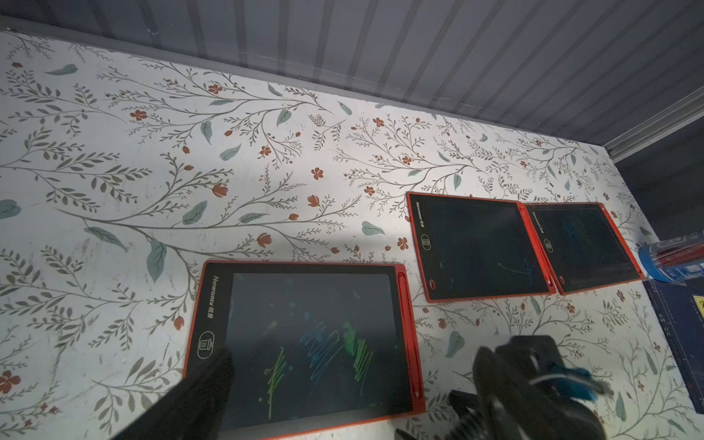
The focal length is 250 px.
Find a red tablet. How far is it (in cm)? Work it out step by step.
Location: (304, 342)
Opposite edges: (187, 353), (414, 338)
Size in pixels = √((414 − 187)² + (353 − 338)²) = 227 px
True size ≈ 21.9 cm
Distance from the camera = focal length × true size / size in pixels = 250 × 21.9 / 227 = 24.1 cm
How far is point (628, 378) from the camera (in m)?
0.341
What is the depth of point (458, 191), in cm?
38.4
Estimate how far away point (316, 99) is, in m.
0.372
